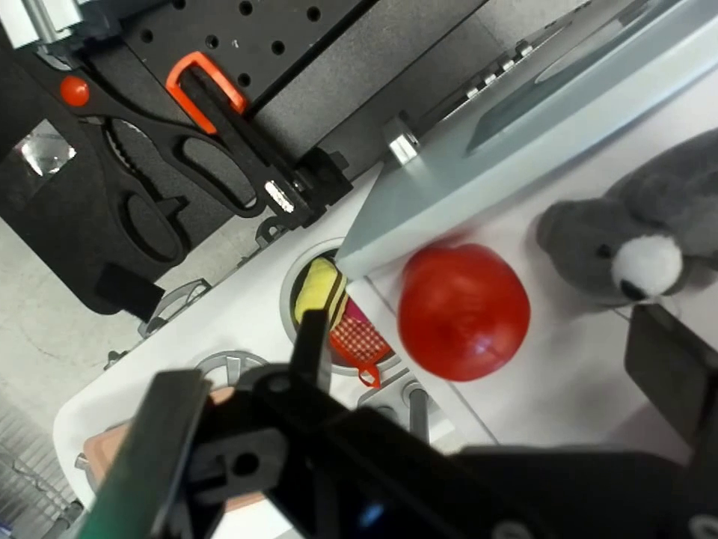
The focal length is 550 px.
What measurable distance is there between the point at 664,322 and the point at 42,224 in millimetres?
351

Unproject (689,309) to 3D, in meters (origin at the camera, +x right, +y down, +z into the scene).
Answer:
(0.117, 0.014, 0.189)

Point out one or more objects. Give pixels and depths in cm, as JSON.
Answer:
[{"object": "grey plush toy", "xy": [654, 217], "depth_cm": 14.7}]

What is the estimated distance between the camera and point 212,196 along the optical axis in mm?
324

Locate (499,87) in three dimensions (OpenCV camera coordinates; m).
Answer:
(0.090, -0.117, 0.348)

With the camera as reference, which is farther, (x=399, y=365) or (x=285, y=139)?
(x=399, y=365)

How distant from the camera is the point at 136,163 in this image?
33.1 cm

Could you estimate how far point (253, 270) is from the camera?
622 millimetres

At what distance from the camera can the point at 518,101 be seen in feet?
0.692

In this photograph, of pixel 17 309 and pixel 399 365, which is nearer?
pixel 399 365

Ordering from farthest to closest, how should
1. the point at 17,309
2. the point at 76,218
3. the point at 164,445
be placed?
the point at 17,309 → the point at 76,218 → the point at 164,445

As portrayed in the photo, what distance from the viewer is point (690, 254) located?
16.3cm

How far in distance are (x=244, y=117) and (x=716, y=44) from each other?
23.7 centimetres

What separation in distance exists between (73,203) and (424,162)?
0.219 meters

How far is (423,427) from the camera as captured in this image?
1.724 ft

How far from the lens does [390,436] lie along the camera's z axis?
0.090 metres

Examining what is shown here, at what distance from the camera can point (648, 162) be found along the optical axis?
0.540 feet

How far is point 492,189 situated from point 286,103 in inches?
7.61
